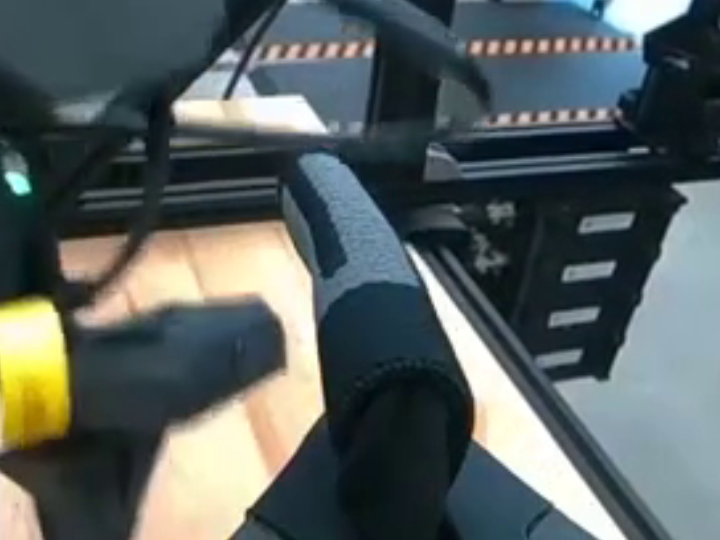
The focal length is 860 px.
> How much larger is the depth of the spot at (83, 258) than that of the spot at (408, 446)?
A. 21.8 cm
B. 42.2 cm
B.
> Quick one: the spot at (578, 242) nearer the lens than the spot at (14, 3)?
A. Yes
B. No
B.
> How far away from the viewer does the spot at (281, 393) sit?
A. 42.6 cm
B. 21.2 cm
A.
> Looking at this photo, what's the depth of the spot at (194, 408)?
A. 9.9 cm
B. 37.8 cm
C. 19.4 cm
C.
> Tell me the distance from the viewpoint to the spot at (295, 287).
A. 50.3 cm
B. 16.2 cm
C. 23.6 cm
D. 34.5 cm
A.
